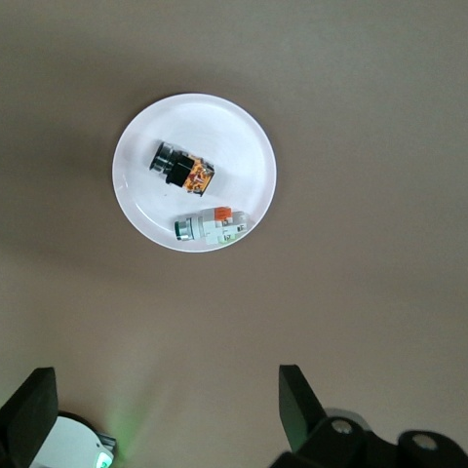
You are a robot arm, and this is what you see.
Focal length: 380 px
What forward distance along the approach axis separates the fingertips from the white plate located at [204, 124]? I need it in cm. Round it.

26 centimeters

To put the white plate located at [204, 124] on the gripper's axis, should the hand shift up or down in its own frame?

up

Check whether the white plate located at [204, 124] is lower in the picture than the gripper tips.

no

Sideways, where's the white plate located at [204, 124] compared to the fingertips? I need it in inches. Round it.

right by 1 inch

